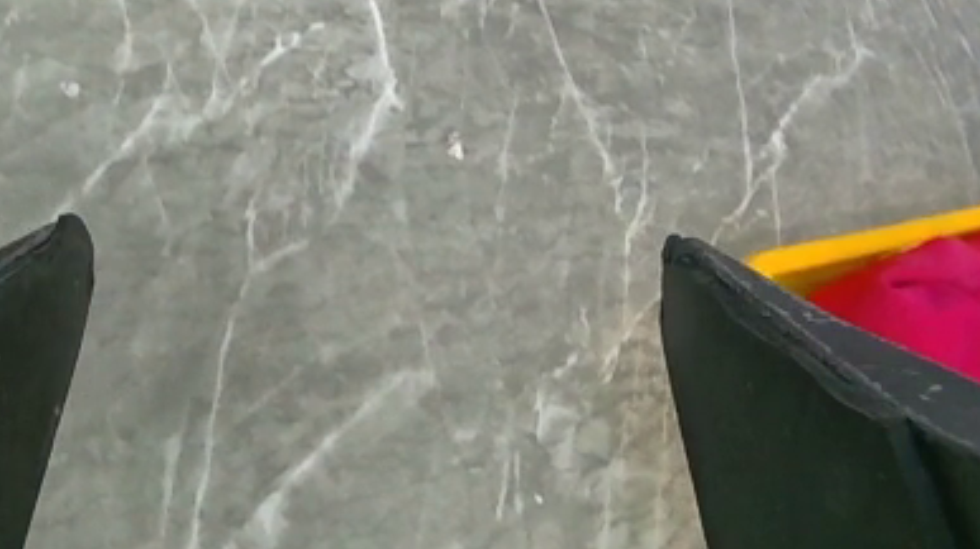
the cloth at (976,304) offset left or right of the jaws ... right by 28 cm
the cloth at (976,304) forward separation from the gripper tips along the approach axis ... 16 cm
